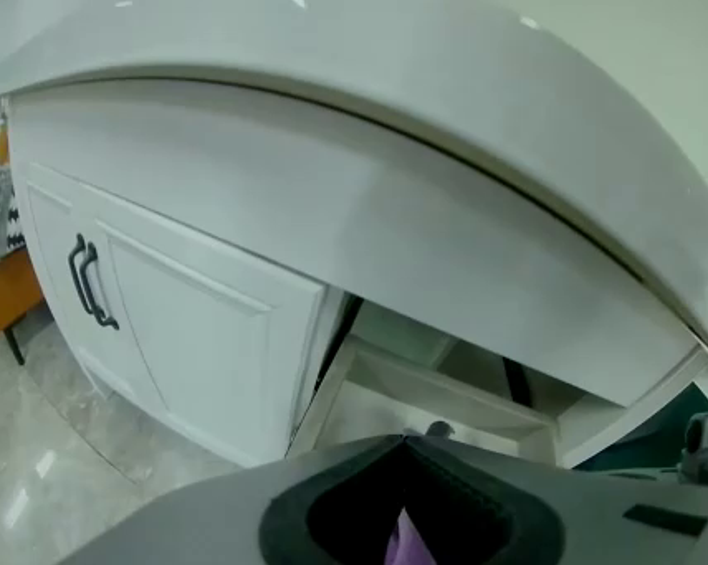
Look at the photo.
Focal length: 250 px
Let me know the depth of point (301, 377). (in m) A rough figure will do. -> 0.21 meters.
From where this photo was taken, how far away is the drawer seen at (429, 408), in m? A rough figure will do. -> 0.23 meters.
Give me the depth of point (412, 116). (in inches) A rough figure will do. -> 3 inches.
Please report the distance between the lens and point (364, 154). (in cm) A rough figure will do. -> 11 centimeters.
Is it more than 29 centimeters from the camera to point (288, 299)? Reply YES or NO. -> NO.
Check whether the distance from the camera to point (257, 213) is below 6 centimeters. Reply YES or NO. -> NO.
